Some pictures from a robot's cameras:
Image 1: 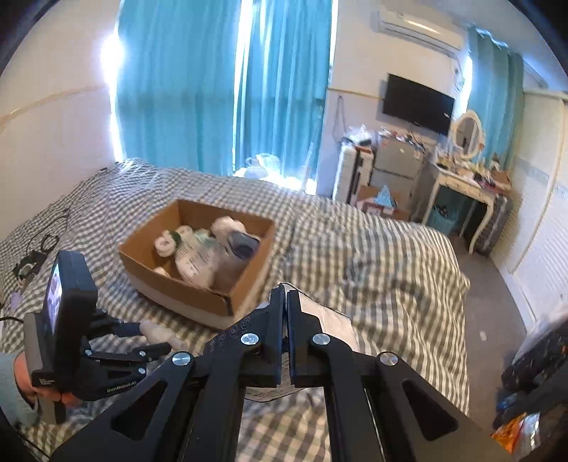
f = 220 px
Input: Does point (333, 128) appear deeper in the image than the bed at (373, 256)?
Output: yes
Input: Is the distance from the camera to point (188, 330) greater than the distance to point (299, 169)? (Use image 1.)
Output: no
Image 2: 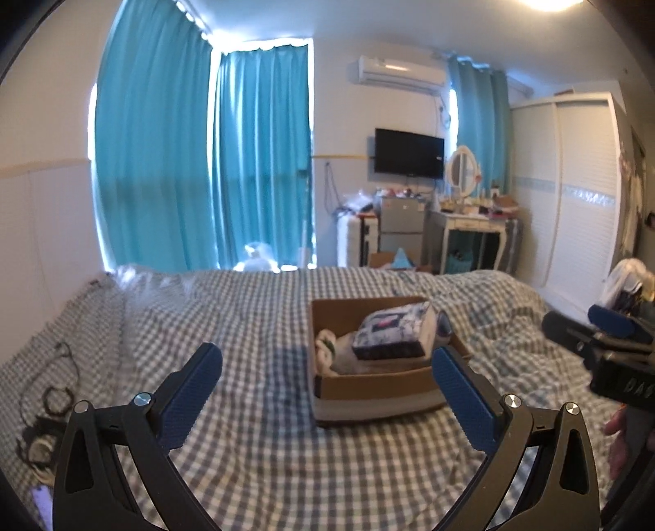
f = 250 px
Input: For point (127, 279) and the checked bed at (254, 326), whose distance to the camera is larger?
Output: point (127, 279)
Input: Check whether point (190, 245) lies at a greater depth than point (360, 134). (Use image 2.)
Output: no
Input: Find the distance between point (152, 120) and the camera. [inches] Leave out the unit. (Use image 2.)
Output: 39.9
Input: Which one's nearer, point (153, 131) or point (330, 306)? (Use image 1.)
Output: point (330, 306)
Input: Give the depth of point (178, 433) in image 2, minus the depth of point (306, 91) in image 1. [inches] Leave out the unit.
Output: -71.5
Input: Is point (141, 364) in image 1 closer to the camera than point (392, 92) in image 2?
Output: yes
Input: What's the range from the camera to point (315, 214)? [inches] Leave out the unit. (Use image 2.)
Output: 91.3
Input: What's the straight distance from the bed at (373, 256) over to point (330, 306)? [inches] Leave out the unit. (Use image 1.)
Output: 5.0
